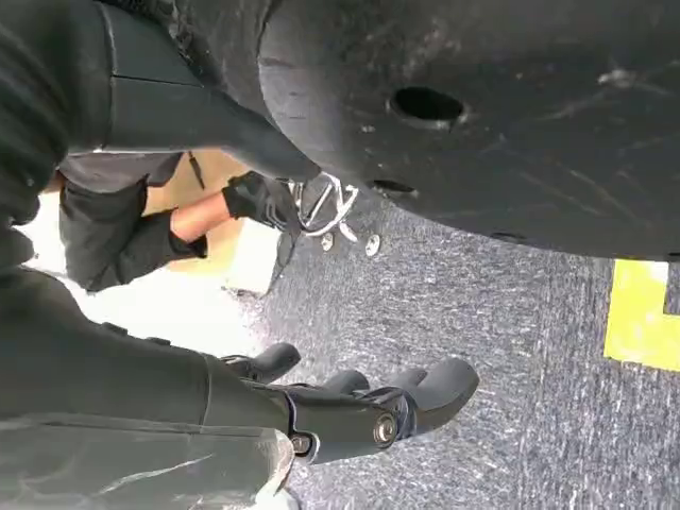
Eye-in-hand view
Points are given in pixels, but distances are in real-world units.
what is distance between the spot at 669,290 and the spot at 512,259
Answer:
19.9 centimeters.
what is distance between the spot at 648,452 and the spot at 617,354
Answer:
9.8 centimeters.
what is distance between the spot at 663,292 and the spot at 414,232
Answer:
40.7 centimeters.
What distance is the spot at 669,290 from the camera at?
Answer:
46.0 centimeters.
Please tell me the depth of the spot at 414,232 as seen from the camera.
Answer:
80.8 centimeters.
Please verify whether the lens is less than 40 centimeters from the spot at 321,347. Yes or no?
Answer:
No.
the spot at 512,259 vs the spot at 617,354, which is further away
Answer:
The spot at 512,259.
